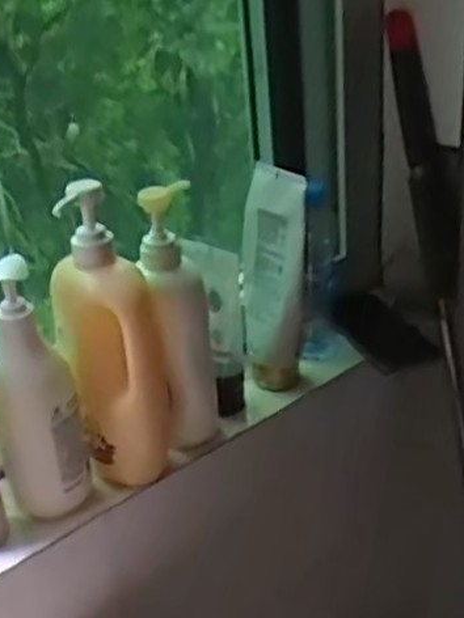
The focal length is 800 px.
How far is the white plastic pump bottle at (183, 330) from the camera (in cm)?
72.2
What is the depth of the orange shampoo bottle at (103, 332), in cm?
67.8
